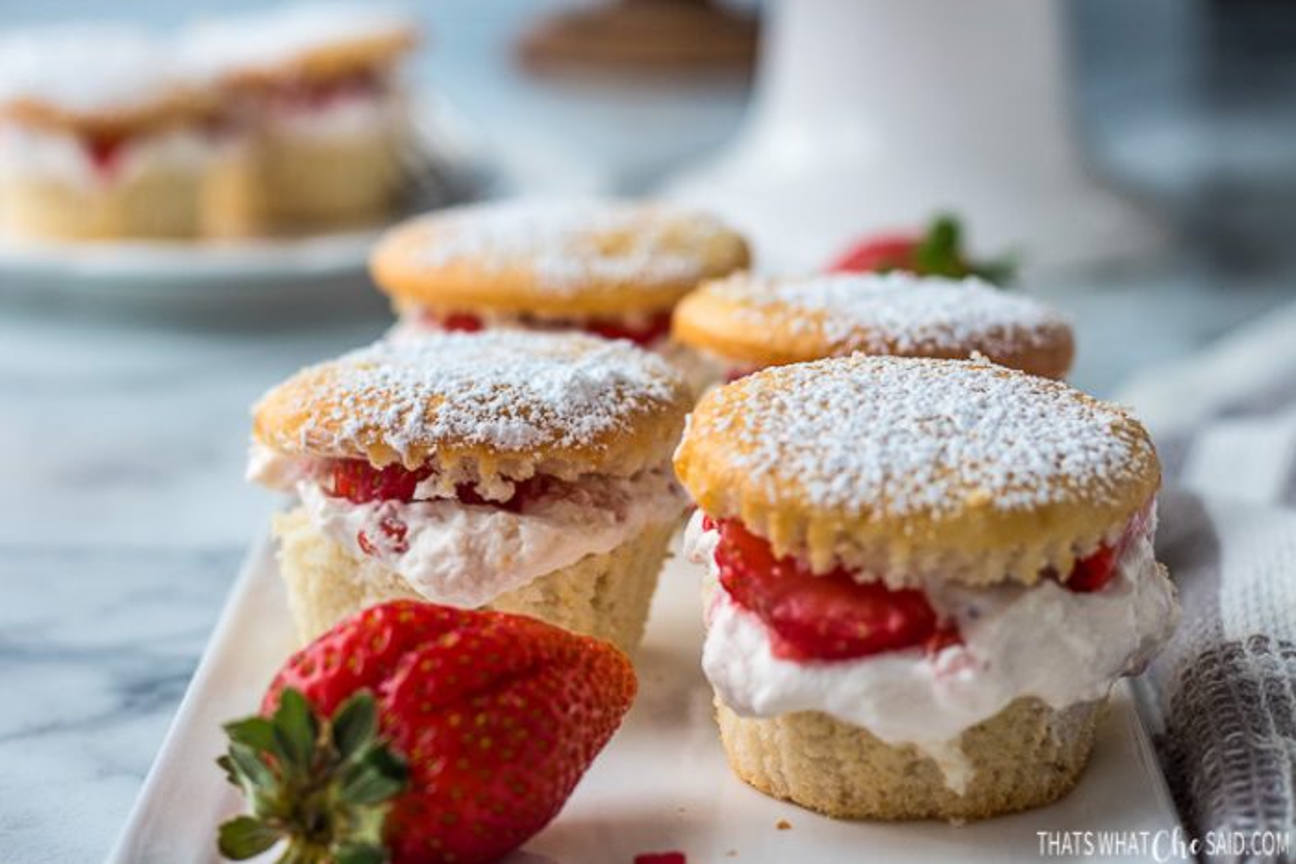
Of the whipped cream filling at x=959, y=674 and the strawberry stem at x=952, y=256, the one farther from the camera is the strawberry stem.
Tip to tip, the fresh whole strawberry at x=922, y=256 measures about 1.6 inches.
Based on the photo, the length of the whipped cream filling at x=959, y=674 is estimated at 2.8 inches.
